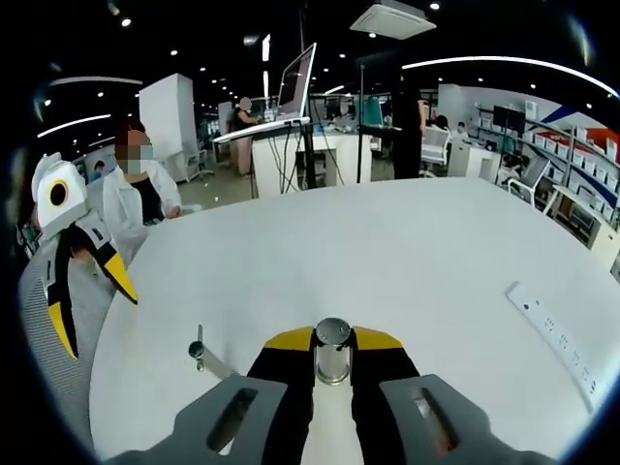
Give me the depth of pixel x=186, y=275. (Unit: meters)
0.248
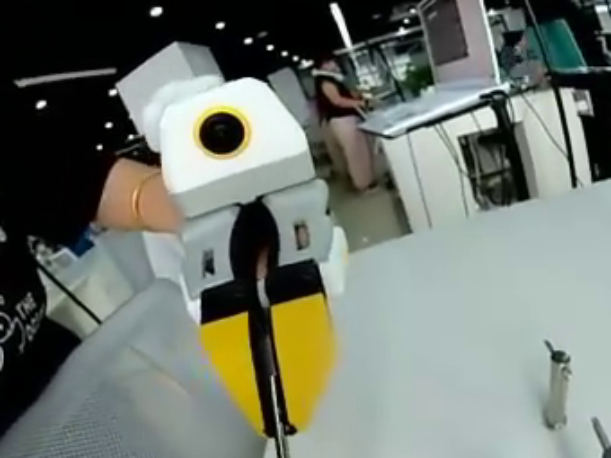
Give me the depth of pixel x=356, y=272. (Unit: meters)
0.546
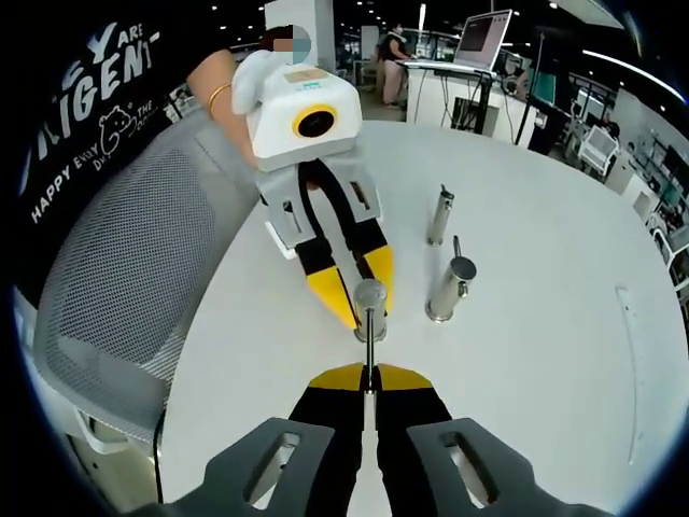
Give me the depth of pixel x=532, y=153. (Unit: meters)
0.427
